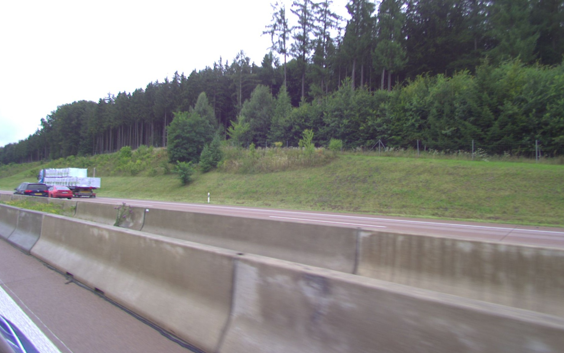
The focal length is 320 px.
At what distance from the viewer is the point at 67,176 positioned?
1609 inches

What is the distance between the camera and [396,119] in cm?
3914

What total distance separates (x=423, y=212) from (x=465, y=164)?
8.58 m

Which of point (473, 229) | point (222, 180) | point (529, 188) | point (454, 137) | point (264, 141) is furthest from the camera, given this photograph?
point (264, 141)

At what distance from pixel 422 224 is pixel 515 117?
80.7ft

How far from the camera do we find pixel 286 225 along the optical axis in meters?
12.1

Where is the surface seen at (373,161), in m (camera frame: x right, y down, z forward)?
(9.59, -1.52, 33.88)

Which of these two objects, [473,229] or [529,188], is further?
[529,188]

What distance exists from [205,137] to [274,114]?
1309 cm

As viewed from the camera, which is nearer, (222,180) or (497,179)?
(497,179)

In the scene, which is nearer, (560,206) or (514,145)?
(560,206)

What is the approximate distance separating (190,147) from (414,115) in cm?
3533

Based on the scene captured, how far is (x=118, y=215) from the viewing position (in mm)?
8841

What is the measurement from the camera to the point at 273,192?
33842mm

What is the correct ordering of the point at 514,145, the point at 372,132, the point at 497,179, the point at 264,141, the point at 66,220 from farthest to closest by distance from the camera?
the point at 264,141 → the point at 372,132 → the point at 514,145 → the point at 497,179 → the point at 66,220

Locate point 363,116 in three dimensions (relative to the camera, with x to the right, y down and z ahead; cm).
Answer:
(1062, -767, 4239)

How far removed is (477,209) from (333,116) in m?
27.3

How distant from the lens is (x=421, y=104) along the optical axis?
123 ft

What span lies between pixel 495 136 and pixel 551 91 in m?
5.21

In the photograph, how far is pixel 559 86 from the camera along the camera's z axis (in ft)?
94.9

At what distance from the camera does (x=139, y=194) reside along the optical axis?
49.1m

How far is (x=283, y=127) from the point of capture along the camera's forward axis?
5055cm

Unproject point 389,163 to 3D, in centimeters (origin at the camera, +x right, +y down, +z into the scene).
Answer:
(1070, -129, 3226)
